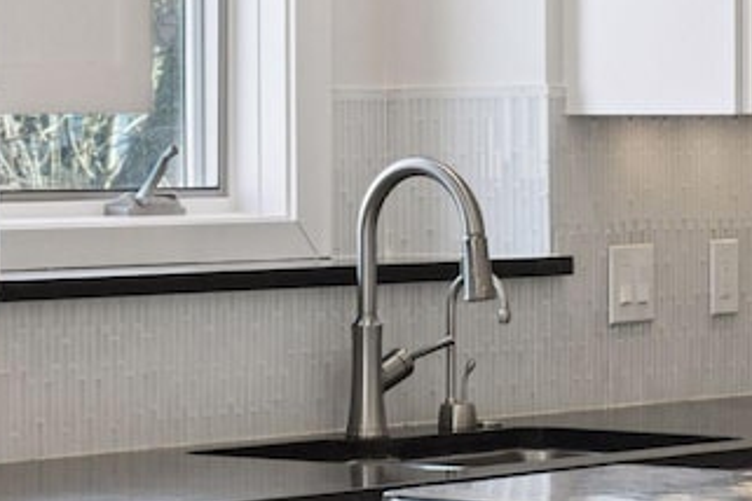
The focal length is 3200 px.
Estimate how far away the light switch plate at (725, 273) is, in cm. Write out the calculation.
Edges: (724, 237), (724, 318)
Actual size ≈ 13.4 cm
Apparent size = 318 − 237 = 81 px
Distance from the camera = focal length × actual size ÷ apparent size = 3200 × 13.4 ÷ 81 = 529.4 cm
